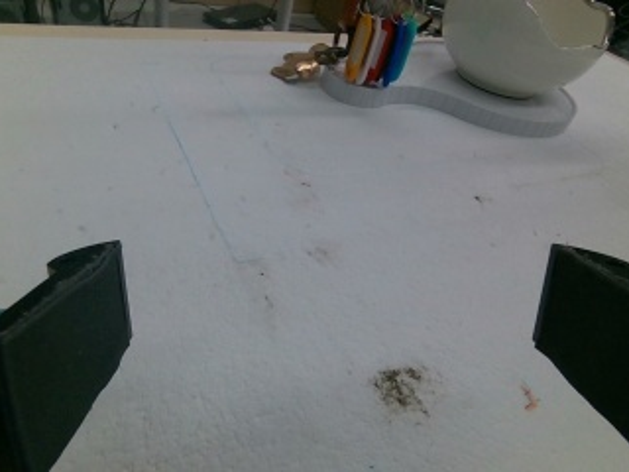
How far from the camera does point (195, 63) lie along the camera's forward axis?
1.108 ft

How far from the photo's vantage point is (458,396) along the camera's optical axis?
0.17 meters

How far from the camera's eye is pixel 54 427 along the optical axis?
2.33 inches

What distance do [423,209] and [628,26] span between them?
2.50 m

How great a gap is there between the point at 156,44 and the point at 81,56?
0.207 ft

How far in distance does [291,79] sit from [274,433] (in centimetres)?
28.5

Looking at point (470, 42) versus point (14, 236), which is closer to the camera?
point (14, 236)

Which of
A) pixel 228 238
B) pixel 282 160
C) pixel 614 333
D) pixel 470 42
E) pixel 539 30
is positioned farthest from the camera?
pixel 470 42

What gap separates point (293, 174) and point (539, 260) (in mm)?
151

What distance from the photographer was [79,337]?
66mm

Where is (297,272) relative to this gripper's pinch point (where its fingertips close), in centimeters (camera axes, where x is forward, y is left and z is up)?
(8.9, 1.1, -1.0)

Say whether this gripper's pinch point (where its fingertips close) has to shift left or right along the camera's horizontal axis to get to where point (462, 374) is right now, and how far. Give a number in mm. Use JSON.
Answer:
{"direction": "right", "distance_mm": 59}

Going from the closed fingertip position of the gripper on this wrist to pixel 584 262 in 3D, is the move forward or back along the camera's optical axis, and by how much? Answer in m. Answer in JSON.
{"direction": "back", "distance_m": 0.032}

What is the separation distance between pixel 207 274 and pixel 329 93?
21.4cm

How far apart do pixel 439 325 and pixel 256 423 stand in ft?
0.32

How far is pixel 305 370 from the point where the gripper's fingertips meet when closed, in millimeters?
70

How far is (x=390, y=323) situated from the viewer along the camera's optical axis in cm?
19.3

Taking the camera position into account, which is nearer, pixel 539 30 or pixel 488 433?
pixel 488 433

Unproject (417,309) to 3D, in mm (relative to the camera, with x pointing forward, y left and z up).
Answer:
(203, -48, -35)

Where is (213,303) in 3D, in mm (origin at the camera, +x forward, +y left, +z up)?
(179, 43, -29)

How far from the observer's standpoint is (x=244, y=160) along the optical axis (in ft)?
0.84

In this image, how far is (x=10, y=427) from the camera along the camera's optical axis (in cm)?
5.1

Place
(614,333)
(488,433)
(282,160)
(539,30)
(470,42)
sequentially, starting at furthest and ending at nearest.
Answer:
1. (470,42)
2. (539,30)
3. (282,160)
4. (488,433)
5. (614,333)

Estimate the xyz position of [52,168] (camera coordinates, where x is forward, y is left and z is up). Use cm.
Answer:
(21.5, 13.7, 3.6)

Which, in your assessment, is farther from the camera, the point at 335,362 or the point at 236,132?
the point at 236,132

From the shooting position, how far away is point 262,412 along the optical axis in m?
0.15

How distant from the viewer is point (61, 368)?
0.202 ft
